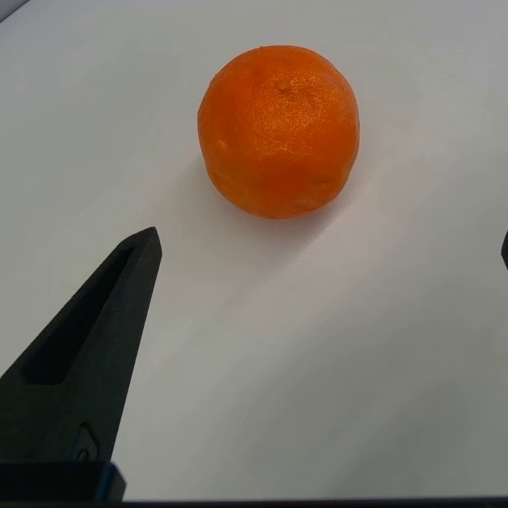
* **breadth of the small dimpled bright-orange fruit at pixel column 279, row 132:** 7 cm
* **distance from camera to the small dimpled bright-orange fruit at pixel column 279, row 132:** 18 cm
